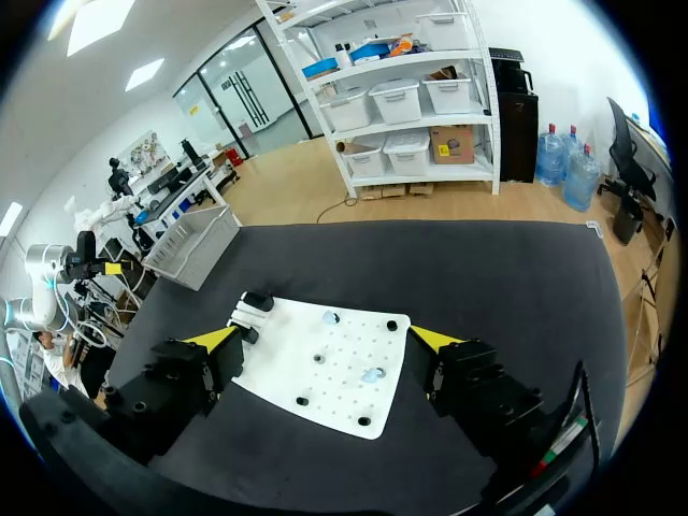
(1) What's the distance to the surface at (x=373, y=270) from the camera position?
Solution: That's 0.342 m.
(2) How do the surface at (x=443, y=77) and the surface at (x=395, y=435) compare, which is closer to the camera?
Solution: the surface at (x=395, y=435)
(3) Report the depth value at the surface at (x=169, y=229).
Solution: Roughly 0.667 m from the viewpoint.
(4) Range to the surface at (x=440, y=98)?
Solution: 1.004 m.
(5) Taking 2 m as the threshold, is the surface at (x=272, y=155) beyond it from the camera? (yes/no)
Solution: Yes
